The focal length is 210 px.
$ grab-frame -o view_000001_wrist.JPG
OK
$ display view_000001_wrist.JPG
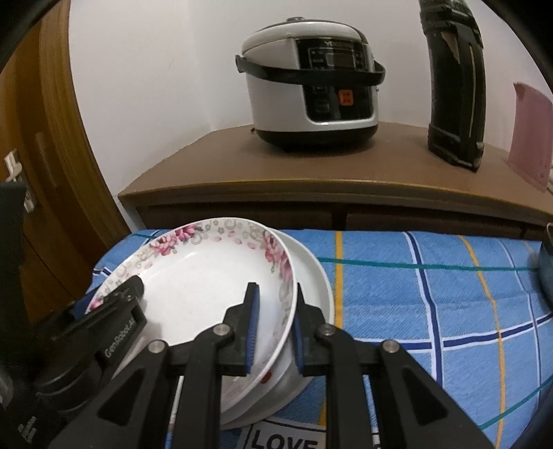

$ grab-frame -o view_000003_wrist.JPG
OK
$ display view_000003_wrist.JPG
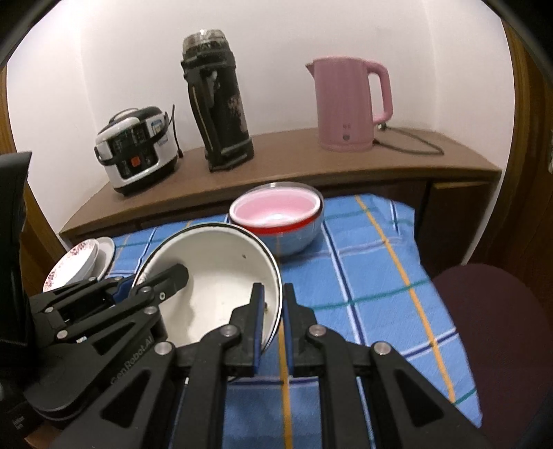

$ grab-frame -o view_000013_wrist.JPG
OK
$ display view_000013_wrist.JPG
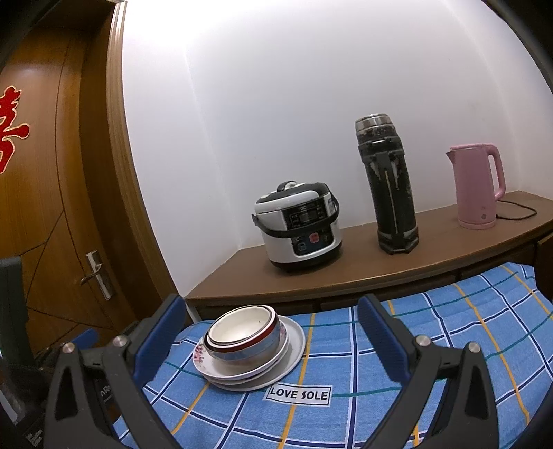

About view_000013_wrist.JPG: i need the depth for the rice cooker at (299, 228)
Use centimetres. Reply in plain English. About 47.6 cm from the camera.
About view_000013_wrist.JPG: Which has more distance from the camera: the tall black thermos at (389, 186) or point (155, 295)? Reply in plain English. I think point (155, 295).
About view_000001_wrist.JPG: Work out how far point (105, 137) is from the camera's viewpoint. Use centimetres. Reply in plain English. The depth is 25.7 cm.
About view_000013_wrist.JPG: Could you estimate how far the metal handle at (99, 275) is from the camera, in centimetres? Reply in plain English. Looks like 48.8 cm.
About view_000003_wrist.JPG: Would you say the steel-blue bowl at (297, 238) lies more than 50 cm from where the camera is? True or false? false
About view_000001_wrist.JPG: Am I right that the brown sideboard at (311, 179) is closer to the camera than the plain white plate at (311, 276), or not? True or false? false
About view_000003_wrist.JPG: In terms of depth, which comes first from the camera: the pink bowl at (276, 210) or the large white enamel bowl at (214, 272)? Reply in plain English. It's the large white enamel bowl.
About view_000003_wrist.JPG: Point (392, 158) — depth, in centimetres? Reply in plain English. Around 38.5 cm.
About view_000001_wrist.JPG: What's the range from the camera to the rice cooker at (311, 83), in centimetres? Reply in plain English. Depth: 20.0 cm.
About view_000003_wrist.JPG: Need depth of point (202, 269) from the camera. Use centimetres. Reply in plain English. I'd estimate 15.9 cm.
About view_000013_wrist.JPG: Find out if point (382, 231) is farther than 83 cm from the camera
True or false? false
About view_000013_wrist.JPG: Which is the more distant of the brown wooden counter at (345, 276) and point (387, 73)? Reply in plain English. Point (387, 73) sits farther back.
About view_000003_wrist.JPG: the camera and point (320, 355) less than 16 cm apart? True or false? true
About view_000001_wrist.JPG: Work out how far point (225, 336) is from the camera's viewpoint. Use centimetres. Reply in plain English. Point (225, 336) sits about 7.3 cm away.
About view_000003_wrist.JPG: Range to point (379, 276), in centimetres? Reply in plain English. 23.2 cm from the camera.
